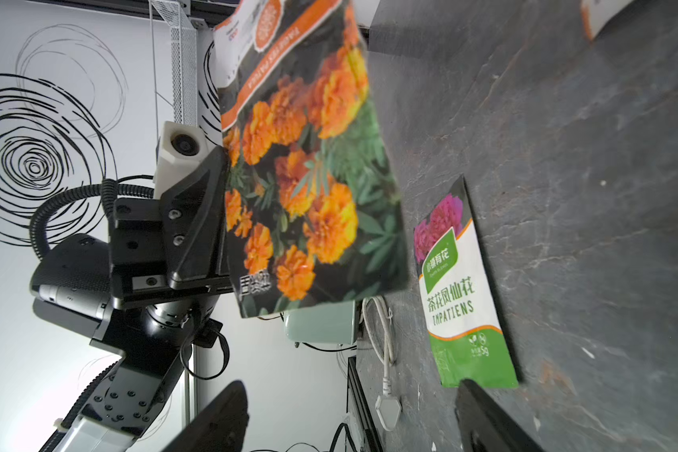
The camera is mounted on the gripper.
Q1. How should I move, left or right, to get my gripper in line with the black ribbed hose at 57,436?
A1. Left.

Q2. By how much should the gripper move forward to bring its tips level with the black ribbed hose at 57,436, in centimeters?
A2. About 8.1 cm.

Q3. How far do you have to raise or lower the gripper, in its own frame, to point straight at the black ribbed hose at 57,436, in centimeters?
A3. 17.6 cm down.

